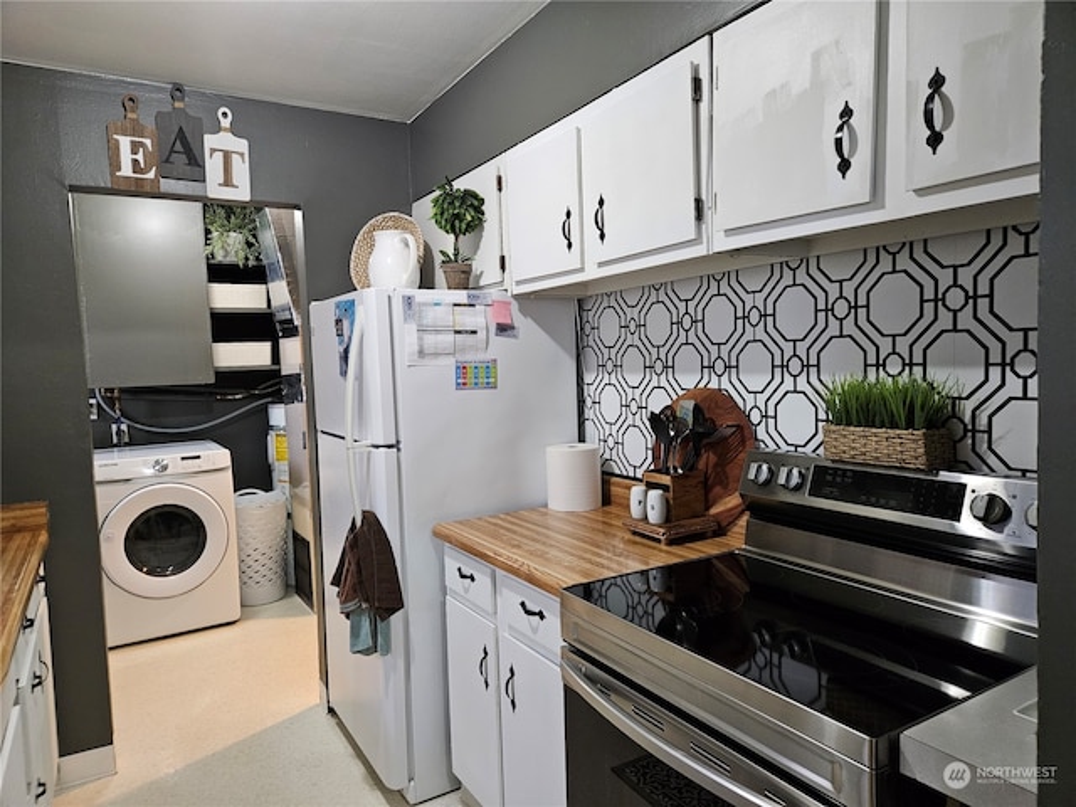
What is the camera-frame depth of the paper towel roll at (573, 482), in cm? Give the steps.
Edge pixels: (573, 443), (573, 512)
Actual span parallel to the image plane ≈ 22.4 cm
Span in pixels = 512 − 443 = 69 px
Focal length ≈ 720 px
Depth = focal length × actual span ÷ span in pixels = 720 × 22.4 ÷ 69 = 233.7 cm
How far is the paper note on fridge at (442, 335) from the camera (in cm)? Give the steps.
Edge pixels: (405, 331), (490, 331)
Actual span parallel to the image plane ≈ 27.1 cm
Span in pixels = 490 − 405 = 85 px
Depth = focal length × actual span ÷ span in pixels = 720 × 27.1 ÷ 85 = 229.6 cm
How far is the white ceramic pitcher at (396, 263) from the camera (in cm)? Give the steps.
Edge pixels: (393, 229), (393, 289)
Actual span parallel to the image plane ≈ 20.7 cm
Span in pixels = 289 − 229 = 60 px
Depth = focal length × actual span ÷ span in pixels = 720 × 20.7 ÷ 60 = 248.4 cm
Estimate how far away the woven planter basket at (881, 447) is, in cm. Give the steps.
Edge pixels: (822, 444), (954, 450)
Actual span parallel to the image plane ≈ 26.3 cm
Span in pixels = √((954 − 822)² + (450 − 444)²) = 132 px
Depth = focal length × actual span ÷ span in pixels = 720 × 26.3 ÷ 132 = 143.5 cm
